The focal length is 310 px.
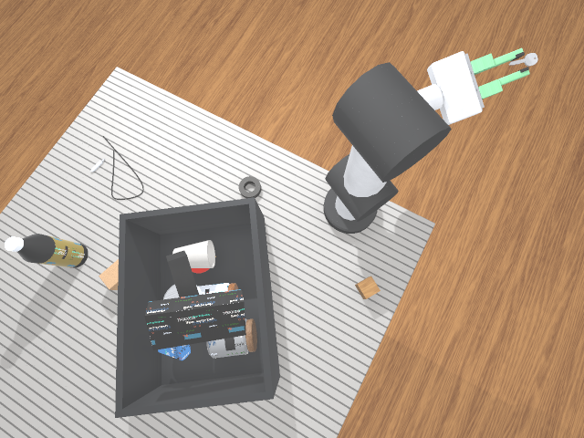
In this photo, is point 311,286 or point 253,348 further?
point 311,286

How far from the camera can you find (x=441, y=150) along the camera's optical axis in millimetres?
1800

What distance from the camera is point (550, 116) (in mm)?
1827

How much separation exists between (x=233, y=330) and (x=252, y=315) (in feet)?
0.528

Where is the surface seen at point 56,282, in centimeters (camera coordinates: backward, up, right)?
(-82.1, -16.8, -62.6)

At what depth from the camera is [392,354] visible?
154.1cm

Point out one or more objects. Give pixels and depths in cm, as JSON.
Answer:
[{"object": "cube", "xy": [367, 287], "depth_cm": 74.8}, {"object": "bottle", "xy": [48, 250], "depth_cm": 70.8}, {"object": "cup", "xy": [200, 255], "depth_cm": 68.9}, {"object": "box", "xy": [195, 318], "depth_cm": 58.6}]

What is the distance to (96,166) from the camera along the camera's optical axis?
2.919 feet

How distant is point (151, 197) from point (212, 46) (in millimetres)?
1596

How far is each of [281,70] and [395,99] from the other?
1800 millimetres

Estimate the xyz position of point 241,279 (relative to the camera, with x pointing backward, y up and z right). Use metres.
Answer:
(-0.801, -0.157, -0.131)

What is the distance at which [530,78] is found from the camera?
6.211 feet

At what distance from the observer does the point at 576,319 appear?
1.548 metres

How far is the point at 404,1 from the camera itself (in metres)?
2.074

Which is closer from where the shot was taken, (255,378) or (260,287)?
(260,287)

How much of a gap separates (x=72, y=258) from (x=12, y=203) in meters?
0.299

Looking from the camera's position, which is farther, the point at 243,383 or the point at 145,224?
the point at 145,224

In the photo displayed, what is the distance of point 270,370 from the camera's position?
0.592m
